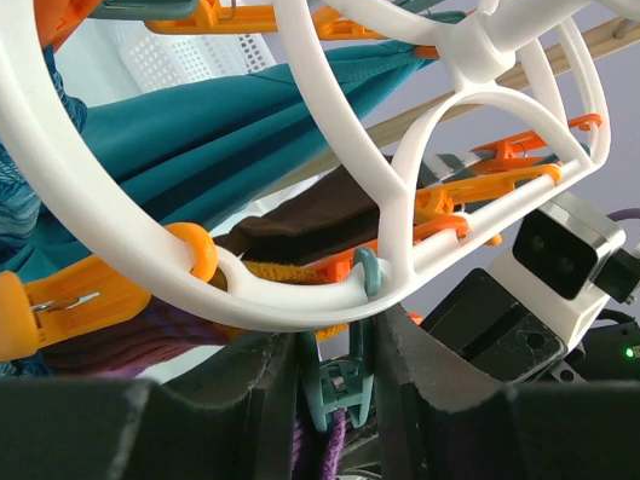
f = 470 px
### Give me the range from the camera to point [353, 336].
12.7 cm

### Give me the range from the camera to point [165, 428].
4.3 cm

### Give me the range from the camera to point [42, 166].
8.2 cm

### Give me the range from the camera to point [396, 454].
8.2 cm

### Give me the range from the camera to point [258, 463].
6.8 cm

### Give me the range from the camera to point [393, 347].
9.4 cm

